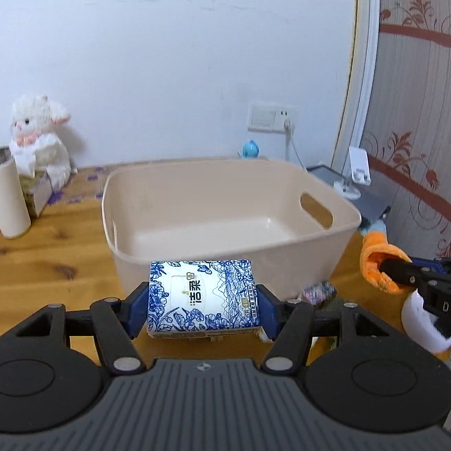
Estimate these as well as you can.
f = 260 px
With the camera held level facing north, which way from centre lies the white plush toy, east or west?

west

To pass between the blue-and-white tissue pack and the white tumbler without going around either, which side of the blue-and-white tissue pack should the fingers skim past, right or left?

left

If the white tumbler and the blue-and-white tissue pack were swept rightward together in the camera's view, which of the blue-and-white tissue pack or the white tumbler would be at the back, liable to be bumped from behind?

the white tumbler

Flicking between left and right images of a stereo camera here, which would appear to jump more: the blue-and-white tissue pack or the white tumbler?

the blue-and-white tissue pack

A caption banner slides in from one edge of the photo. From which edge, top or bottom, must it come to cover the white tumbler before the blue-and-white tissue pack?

top

